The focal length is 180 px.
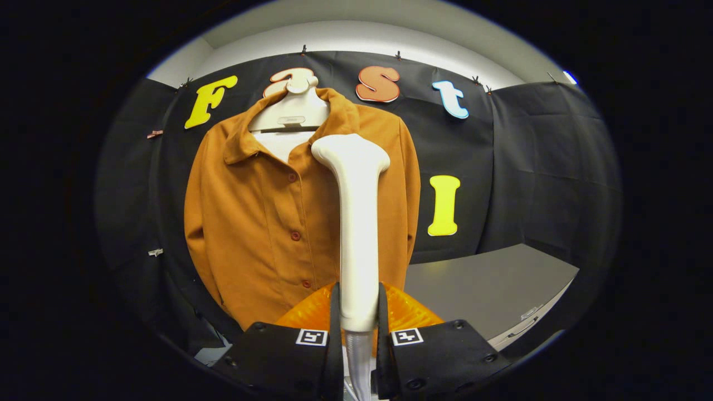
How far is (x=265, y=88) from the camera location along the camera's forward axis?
0.550 meters

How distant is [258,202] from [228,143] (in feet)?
0.434

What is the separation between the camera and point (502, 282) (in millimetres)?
290

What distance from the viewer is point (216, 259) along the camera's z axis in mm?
234

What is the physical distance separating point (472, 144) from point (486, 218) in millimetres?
473

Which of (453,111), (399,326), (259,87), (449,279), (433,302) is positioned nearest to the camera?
(399,326)

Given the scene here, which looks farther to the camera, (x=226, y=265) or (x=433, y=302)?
(x=433, y=302)

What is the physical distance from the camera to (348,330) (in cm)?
10.1

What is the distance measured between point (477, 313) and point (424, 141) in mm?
749

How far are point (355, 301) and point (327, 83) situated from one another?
34.25 inches

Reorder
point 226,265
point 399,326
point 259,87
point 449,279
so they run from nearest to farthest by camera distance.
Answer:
point 399,326, point 226,265, point 449,279, point 259,87

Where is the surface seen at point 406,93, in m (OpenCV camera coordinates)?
(0.210, -0.610, 0.664)

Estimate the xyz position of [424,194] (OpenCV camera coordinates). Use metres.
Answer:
(0.279, -0.068, 0.762)

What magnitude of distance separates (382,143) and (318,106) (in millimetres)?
142

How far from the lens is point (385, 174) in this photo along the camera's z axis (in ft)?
0.927

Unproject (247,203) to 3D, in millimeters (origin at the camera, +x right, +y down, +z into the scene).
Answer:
(-178, -9, 247)

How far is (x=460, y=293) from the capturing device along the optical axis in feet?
0.961

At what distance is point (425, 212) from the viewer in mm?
778

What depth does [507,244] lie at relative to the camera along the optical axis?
763 millimetres

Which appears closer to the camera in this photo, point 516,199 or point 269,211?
point 269,211

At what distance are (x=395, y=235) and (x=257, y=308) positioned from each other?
0.309m

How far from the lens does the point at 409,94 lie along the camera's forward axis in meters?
0.667
